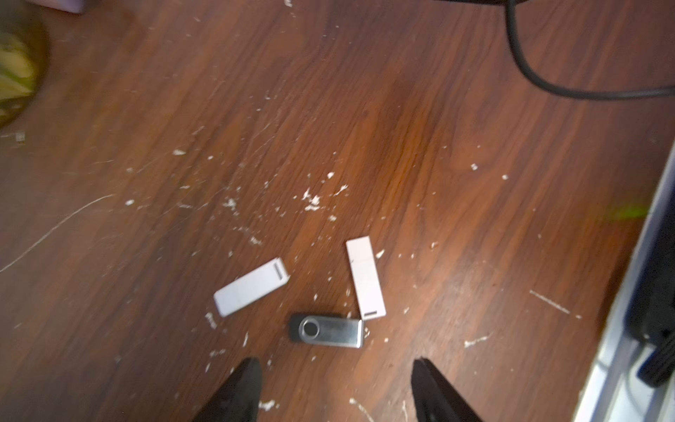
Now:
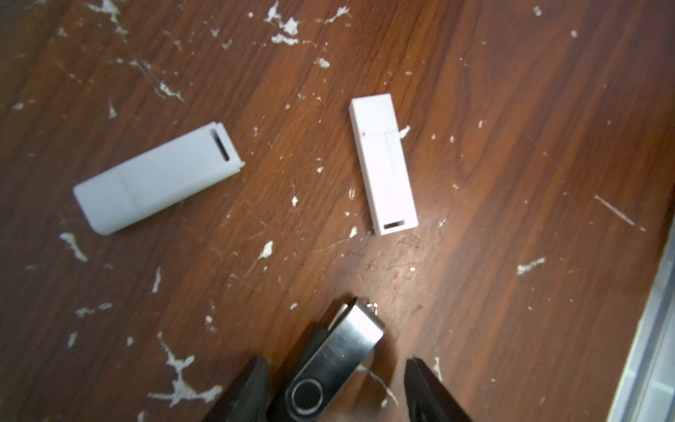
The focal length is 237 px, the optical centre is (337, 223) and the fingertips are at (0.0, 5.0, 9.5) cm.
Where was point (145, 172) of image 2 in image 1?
[243, 286]
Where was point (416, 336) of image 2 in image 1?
[389, 383]
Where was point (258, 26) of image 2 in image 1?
[299, 202]
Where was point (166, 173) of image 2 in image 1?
[252, 286]
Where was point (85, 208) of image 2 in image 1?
[217, 303]
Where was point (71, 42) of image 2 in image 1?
[215, 221]
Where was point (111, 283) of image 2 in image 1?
[225, 339]
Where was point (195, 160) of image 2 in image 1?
[266, 279]
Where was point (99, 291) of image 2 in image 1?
[220, 343]
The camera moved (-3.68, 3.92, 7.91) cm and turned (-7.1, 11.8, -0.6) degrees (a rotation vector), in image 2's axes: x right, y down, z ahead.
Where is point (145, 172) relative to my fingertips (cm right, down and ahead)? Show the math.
In image 1: (243, 286)
Lens distortion: small, but non-square pixels can throw off triangulation
Depth ~ 8.6 cm
Right of the camera = (x - centre x) * depth / focal length = (145 - 337) * 8.6 / 237 = -7.0 cm
Down from the camera = (y - centre y) * depth / focal length = (172 - 223) * 8.6 / 237 = -1.9 cm
Offset = (right, down, depth) - fingertips = (-7.0, -1.9, 8.6) - (0.0, 5.0, 9.5) = (-7.0, -6.9, -0.9) cm
Between the fingers? no
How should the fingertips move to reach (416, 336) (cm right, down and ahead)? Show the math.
In image 1: (389, 383)
Lens distortion: small
Without the rotation = (389, 383) rotated by (7.1, -11.8, 0.6) degrees = (336, 341)
Shift in x = 336 - 416 = -80 px
Pixels from centre = 336 - 337 = -1 px
Depth = (focal length * move right - pixels from centre * move ahead) / shift = (237 * (-3.68) - (-1) * 7.91) / (-80) = (-872.16 - (-7.91)) / (-80) = -864.25 / (-80) = 10.8 cm
Right of the camera ~ 3.6 cm
Down from the camera ~ 4.8 cm
Offset = (right, down, depth) - fingertips = (3.6, 4.8, 10.8) - (0.0, 5.0, 9.5) = (3.6, -0.2, 1.3) cm
Between the fingers? maybe
